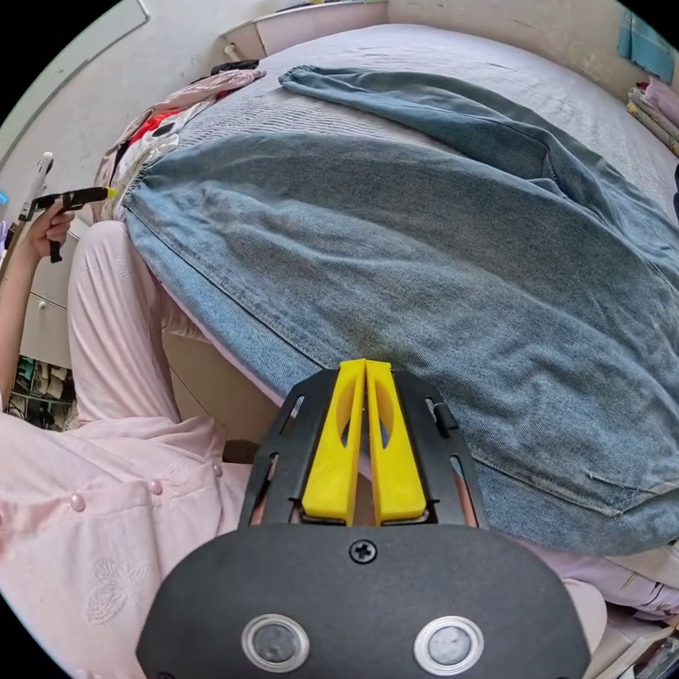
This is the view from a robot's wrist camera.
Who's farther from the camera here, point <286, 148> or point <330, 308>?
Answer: Point <286, 148>.
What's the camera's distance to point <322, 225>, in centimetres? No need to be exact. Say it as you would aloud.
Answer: Twenty-two centimetres.
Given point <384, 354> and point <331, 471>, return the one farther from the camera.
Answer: Point <384, 354>.
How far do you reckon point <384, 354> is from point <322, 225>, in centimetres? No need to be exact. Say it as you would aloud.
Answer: Fourteen centimetres.
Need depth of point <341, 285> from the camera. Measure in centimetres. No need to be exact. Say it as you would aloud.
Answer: Twenty centimetres.
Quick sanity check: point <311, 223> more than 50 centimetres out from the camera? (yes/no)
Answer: No.
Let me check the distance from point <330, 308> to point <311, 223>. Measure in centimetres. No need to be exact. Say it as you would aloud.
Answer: Nine centimetres.
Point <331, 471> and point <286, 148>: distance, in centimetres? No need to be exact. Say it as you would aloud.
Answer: Thirty-three centimetres.
